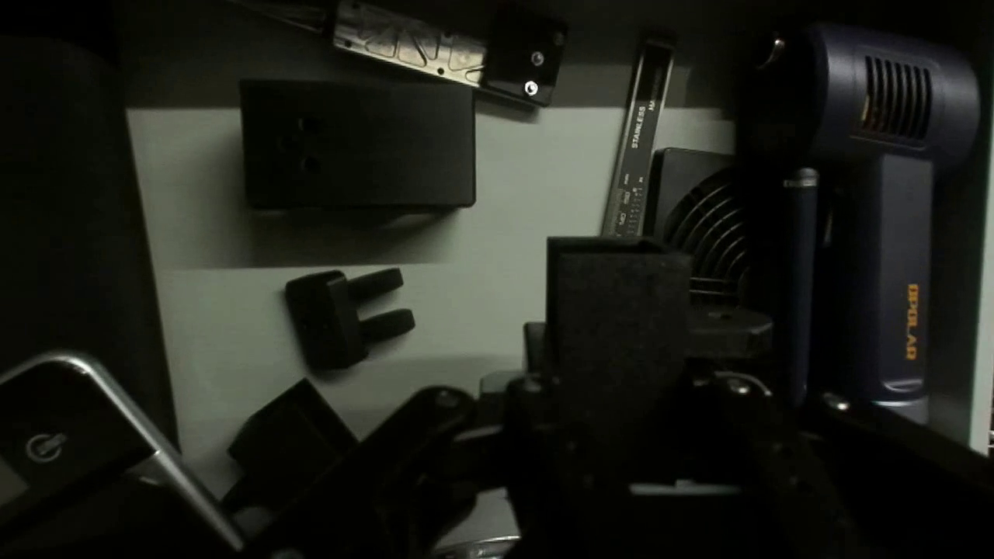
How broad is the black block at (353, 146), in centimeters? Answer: 4.4 centimeters
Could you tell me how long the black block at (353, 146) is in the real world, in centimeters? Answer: 8.3 centimeters
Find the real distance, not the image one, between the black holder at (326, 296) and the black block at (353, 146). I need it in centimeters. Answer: 6.3 centimeters
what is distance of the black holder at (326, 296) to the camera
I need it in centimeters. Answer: 23.3 centimeters
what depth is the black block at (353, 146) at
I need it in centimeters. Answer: 21.0 centimeters
